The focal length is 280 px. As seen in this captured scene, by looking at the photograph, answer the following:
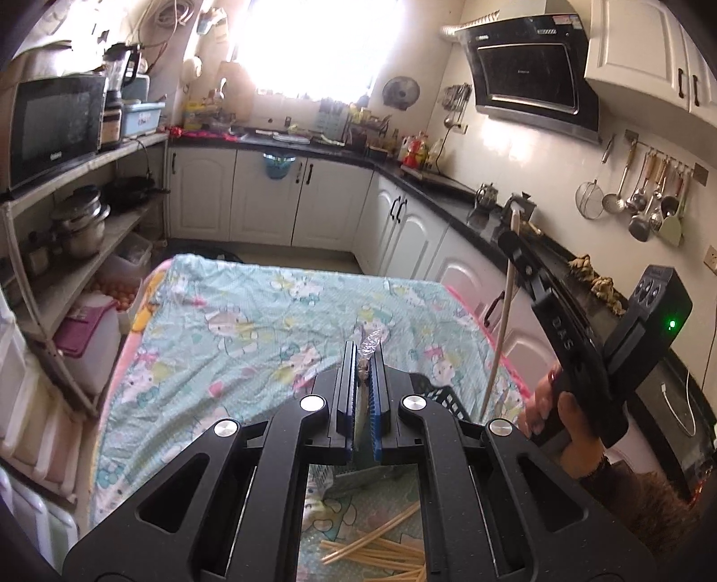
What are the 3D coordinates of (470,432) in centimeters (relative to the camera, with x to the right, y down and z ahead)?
(3.4, 4.5, 7.1)

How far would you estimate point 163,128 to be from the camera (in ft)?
3.491

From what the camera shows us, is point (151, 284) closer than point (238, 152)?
Yes

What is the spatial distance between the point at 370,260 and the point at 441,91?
156.3cm

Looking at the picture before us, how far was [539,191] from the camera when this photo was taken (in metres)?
1.099

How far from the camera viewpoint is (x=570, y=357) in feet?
0.413

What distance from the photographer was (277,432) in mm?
65

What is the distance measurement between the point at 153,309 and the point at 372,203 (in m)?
1.385

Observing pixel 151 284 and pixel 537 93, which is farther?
pixel 537 93

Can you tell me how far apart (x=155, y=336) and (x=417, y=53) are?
2.447 metres

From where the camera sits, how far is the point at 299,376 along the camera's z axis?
418 millimetres

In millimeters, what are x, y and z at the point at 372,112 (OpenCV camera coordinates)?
(112, -1334, 1832)

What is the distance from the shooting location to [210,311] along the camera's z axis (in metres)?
0.474

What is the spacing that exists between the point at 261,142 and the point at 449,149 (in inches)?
51.06

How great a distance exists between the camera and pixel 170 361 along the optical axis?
356 mm

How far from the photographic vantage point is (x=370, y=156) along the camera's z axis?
1731mm
